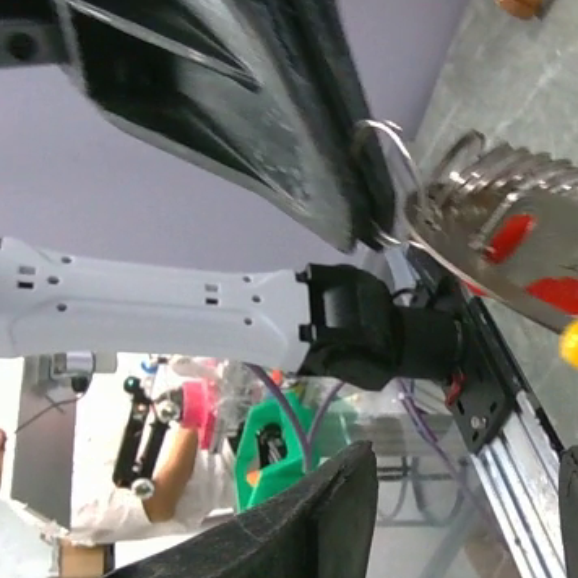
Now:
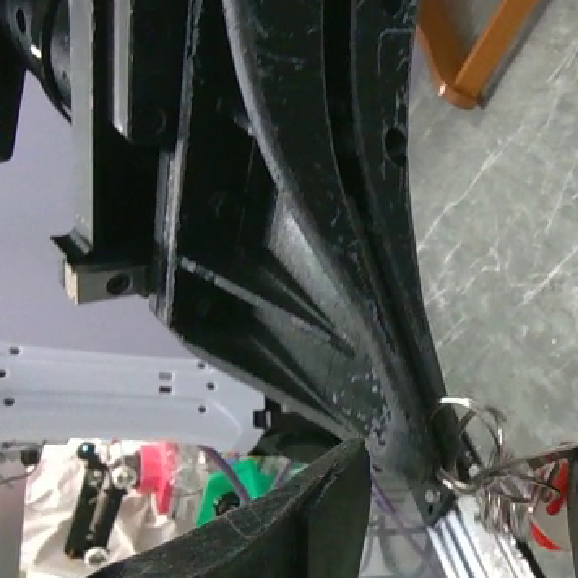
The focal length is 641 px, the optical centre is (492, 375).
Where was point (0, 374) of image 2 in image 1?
[53, 281]
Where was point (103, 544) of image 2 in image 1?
[148, 475]
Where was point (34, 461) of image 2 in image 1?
[84, 388]
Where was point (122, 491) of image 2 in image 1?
[166, 425]
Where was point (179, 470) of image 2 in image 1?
[222, 401]
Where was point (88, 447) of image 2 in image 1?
[134, 381]
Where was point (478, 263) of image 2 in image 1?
hidden
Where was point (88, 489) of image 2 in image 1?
[134, 422]
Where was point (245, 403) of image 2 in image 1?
[291, 316]
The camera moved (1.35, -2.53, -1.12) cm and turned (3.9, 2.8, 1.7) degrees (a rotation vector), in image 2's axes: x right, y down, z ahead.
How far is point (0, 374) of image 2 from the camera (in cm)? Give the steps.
Same point in image 1: (53, 281)
Lens distortion: too large to triangulate
Estimated depth ≈ 38.7 cm
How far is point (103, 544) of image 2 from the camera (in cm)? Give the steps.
Same point in image 1: (148, 475)
Lens distortion: too large to triangulate
Estimated depth ≈ 140.5 cm
